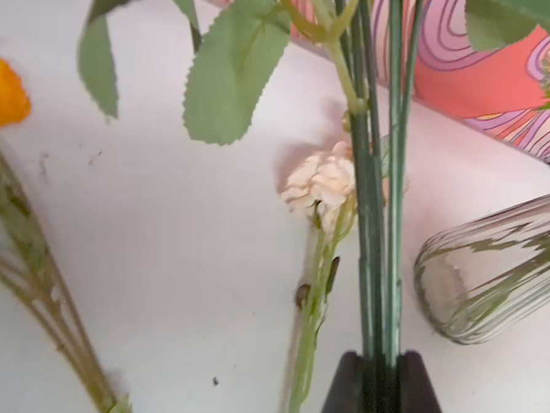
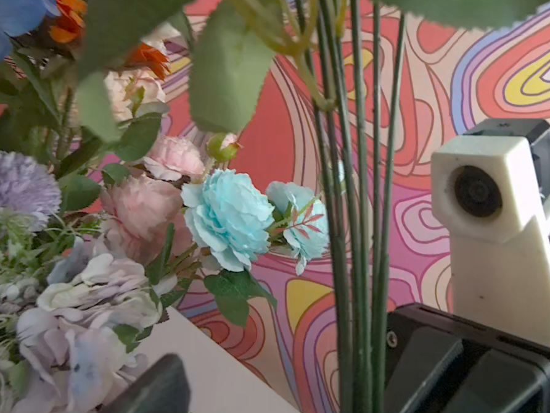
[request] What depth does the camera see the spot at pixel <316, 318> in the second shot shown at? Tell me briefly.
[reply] Roughly 816 millimeters.
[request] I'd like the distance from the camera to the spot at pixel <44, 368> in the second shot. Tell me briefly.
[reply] 268 millimeters.
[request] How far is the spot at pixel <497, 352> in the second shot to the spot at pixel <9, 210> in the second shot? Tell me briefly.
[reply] It comes to 286 millimeters.
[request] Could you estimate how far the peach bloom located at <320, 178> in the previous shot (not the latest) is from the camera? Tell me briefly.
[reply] Around 340 millimeters.
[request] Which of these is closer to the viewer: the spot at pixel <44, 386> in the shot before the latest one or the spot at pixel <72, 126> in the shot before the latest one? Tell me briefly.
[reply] The spot at pixel <44, 386> in the shot before the latest one, I think.
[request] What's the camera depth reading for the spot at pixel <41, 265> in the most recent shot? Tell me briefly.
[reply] It's 302 millimeters away.
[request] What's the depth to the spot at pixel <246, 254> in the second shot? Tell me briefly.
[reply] That's 341 millimeters.
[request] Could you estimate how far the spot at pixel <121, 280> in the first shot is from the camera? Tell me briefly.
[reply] Around 283 millimeters.
